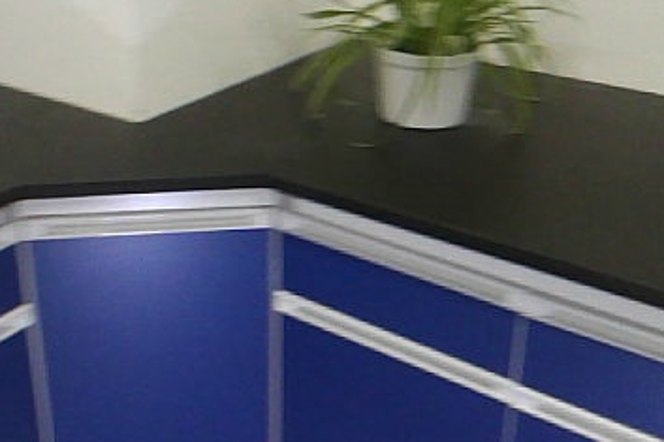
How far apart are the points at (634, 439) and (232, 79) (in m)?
0.93
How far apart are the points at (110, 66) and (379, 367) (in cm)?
65.0
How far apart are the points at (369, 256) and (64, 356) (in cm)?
51.6
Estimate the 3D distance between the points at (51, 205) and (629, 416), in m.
0.84
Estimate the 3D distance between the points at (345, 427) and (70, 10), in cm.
81.4
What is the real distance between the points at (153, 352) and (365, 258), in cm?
39.6
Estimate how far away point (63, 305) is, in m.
1.43
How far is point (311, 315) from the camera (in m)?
1.43
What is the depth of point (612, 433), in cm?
119.6
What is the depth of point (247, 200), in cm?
140.7
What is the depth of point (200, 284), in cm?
146.3
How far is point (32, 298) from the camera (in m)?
1.43
